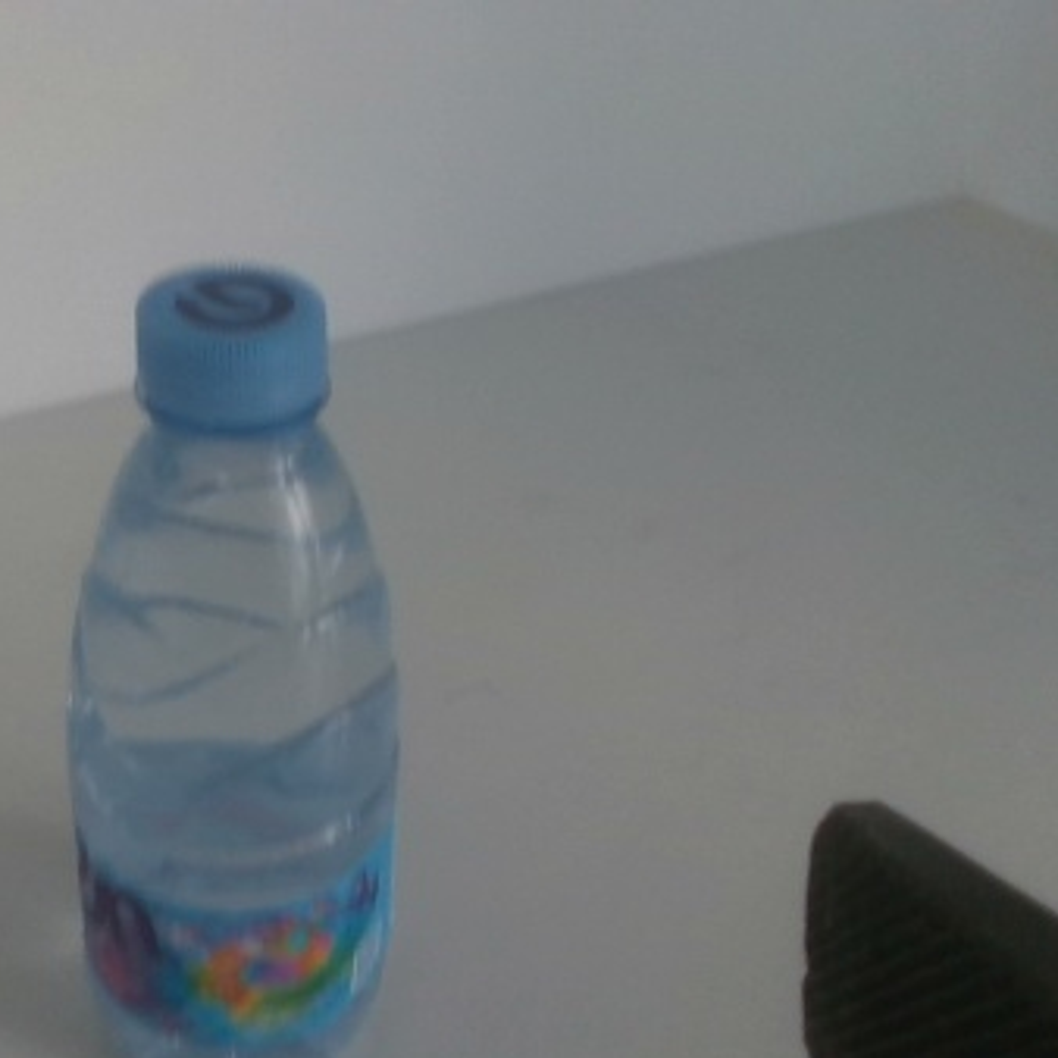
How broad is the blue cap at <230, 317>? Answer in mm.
It measures about 31 mm.
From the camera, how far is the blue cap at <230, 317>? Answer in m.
About 0.227 m from the camera.
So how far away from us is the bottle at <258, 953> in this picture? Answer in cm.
Close to 28.0 cm.
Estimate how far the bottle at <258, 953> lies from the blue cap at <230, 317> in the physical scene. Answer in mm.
Estimated: 128 mm.
